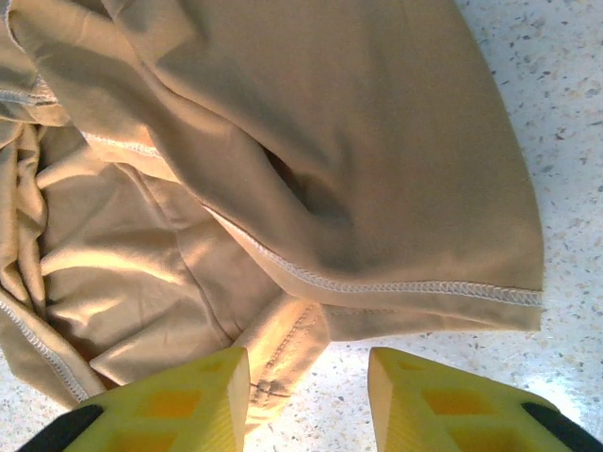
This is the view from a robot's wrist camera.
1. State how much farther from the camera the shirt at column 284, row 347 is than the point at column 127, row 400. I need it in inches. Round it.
5 inches
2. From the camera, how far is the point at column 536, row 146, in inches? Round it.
6 inches
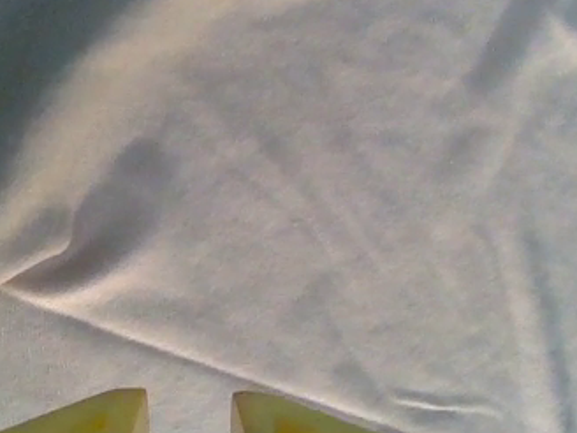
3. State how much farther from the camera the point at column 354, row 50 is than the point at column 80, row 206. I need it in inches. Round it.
1 inch
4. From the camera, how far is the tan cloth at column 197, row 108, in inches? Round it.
5 inches
